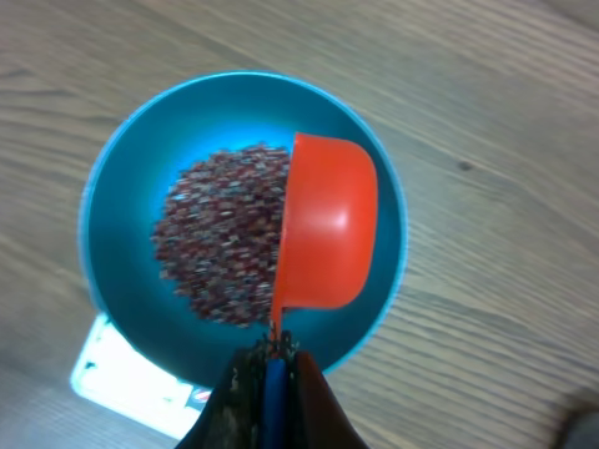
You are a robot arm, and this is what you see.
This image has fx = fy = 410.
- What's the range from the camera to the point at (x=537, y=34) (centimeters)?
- Its depth is about 34.1 cm.
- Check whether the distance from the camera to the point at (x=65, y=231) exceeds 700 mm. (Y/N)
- N
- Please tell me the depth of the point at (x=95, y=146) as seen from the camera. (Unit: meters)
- The camera is 0.301 m from the point at (x=95, y=146).
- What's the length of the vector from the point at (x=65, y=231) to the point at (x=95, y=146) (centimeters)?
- Roughly 6.8 cm.
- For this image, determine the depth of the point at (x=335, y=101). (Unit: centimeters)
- It's about 21.1 cm away.
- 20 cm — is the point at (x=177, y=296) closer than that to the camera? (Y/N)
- N
